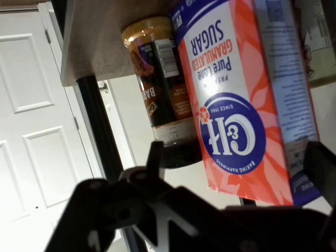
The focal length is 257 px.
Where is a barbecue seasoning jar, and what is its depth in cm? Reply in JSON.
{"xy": [163, 94], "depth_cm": 23.7}
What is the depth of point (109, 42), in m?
0.261
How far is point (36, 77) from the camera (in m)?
2.061
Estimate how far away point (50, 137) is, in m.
2.086
